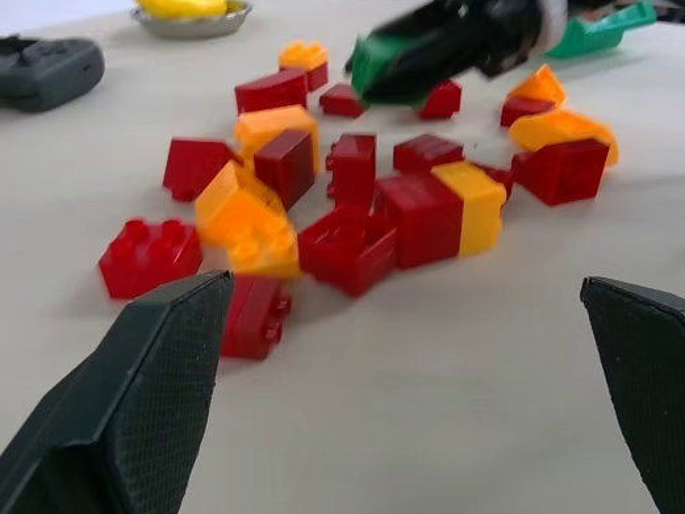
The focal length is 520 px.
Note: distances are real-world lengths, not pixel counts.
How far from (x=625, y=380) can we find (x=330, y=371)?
118 mm

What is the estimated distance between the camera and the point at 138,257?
215 mm

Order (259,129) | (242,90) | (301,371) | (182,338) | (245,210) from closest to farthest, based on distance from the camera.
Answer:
(182,338), (301,371), (245,210), (259,129), (242,90)

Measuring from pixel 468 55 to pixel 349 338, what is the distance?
15.7 cm

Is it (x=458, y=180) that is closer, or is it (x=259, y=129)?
(x=458, y=180)

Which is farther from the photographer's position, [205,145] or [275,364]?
[205,145]

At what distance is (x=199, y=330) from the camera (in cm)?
8.5

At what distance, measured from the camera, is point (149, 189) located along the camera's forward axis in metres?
0.305

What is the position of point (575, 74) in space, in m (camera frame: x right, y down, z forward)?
(0.214, -0.168, 0.463)

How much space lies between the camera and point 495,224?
236 mm

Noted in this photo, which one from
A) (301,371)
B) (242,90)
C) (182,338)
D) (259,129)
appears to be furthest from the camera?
(242,90)

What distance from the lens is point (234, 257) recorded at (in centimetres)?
22.5

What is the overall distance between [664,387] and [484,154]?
27.4 centimetres

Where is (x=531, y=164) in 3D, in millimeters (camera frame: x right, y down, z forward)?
(104, -50, 279)

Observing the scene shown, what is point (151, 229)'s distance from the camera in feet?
0.751

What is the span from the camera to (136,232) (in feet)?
0.735

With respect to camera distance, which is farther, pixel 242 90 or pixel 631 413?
pixel 242 90

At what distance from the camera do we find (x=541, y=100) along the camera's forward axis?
1.205 ft

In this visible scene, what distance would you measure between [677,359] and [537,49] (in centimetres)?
23.5

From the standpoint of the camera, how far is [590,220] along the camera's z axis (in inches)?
10.37

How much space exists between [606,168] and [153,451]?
1.030 feet

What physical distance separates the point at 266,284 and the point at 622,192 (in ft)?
0.689

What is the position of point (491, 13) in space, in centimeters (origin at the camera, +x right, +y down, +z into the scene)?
(7.1, -11.7, 24.4)
